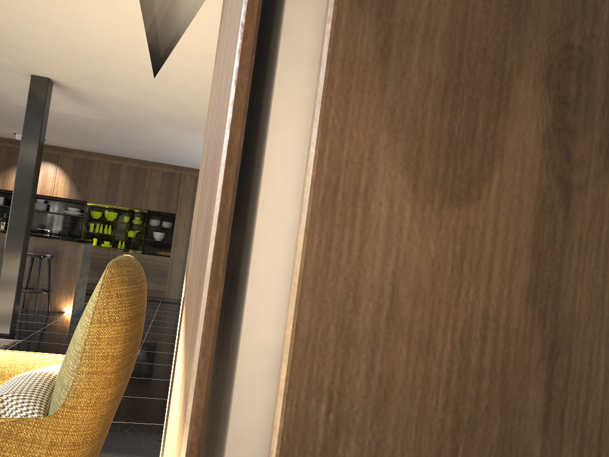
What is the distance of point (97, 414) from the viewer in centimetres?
143

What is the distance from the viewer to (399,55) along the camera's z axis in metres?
0.40

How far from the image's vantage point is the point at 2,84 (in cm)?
602

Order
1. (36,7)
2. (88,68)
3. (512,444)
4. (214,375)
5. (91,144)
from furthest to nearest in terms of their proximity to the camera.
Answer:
1. (91,144)
2. (88,68)
3. (36,7)
4. (214,375)
5. (512,444)

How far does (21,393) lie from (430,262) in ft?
4.98

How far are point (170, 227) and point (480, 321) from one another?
10960mm

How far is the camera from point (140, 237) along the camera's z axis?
35.2 ft

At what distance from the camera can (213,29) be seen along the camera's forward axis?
3.74 m

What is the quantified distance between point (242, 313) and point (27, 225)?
5750 millimetres

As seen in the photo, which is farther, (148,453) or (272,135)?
(148,453)

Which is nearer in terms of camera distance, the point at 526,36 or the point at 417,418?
the point at 417,418

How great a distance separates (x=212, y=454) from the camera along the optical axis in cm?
48

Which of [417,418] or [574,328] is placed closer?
[417,418]

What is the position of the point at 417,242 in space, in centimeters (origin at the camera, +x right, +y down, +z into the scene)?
(9, 1, 40)

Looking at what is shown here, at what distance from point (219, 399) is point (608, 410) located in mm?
333

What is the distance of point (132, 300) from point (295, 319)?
126cm

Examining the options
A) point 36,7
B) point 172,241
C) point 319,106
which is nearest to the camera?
point 319,106

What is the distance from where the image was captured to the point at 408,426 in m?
0.40

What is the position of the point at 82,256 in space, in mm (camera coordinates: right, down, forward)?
(-3063, 291, 7291)

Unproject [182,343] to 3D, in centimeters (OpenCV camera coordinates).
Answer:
(-20, 17, 85)

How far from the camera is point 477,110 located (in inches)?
16.2

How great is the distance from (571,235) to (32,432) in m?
1.36

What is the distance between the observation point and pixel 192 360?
40 cm
